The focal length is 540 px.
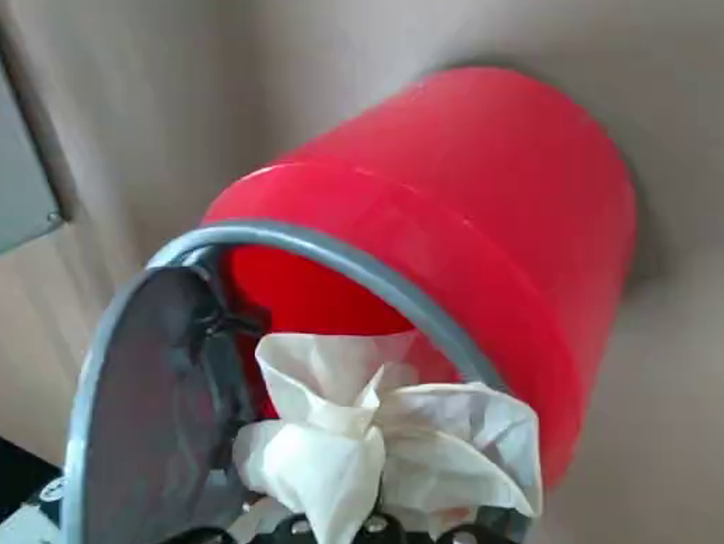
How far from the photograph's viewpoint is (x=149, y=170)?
0.507m

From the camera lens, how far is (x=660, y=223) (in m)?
0.305

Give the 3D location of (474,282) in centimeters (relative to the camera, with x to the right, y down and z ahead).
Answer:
(3.3, 0.3, 15.9)

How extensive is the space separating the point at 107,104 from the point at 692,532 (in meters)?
0.600

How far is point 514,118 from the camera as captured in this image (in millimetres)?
235

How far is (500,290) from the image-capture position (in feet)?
0.533

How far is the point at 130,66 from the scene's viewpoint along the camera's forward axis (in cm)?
45.5

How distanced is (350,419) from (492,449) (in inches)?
1.58

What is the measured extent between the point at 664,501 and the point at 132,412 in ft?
1.327

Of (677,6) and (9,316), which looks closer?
(677,6)

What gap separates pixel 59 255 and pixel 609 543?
2.193ft

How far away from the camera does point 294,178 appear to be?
18.3 centimetres

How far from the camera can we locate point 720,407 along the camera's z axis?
1.111 feet

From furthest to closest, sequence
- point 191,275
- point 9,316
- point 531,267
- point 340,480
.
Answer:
point 9,316
point 191,275
point 531,267
point 340,480

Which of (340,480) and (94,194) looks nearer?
(340,480)

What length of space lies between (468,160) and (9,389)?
1.087 m

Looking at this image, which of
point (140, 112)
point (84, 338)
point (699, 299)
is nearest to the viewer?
point (699, 299)

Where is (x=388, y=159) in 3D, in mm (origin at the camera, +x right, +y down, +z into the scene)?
(9, -38, 185)

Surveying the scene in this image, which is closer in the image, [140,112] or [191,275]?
[191,275]

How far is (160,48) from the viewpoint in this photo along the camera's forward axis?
1.413ft

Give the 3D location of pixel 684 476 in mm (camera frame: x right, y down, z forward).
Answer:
(233, 148, 377)

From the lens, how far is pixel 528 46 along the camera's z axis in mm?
297

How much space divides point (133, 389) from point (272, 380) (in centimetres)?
4.3
